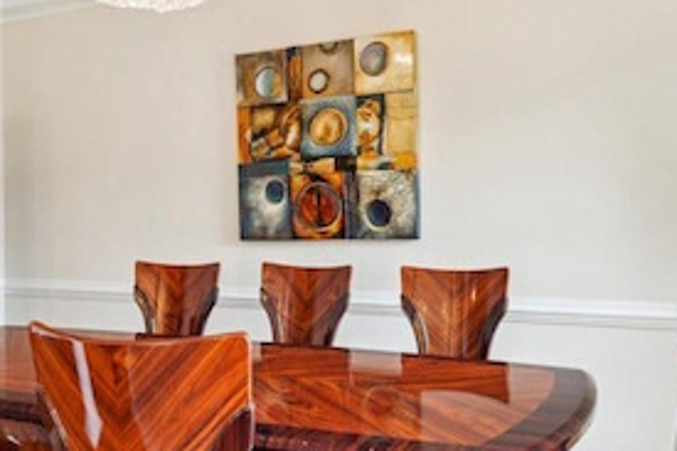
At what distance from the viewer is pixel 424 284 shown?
2888 millimetres

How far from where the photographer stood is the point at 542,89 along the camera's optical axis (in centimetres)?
351

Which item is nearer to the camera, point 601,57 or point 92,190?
point 601,57

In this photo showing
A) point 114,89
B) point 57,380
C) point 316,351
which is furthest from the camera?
point 114,89

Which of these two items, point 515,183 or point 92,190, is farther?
point 92,190

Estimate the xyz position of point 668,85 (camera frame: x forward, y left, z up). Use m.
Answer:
(3.30, -1.34, 0.57)

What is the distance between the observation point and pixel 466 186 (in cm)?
364

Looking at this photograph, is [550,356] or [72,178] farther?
[72,178]

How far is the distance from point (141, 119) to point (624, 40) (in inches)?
101

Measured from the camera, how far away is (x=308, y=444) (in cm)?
152

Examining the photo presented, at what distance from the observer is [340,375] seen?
213 cm

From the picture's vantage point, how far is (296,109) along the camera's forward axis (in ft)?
13.0

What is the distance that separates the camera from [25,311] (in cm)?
484

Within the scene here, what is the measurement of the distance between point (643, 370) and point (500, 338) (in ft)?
1.95

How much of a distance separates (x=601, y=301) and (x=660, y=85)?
0.93 meters

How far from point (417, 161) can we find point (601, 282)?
38.2 inches

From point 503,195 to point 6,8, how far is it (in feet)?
10.9

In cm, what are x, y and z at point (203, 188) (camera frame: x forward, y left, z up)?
(425, 74, 20)

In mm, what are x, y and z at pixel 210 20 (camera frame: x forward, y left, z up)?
(4213, 695, 1100)

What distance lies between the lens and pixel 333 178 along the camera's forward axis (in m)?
3.87

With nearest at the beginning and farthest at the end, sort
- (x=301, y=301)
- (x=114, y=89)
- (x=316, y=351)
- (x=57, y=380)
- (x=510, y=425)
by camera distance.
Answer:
1. (x=57, y=380)
2. (x=510, y=425)
3. (x=316, y=351)
4. (x=301, y=301)
5. (x=114, y=89)

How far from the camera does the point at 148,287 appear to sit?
3.25m

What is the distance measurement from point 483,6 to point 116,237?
94.3 inches
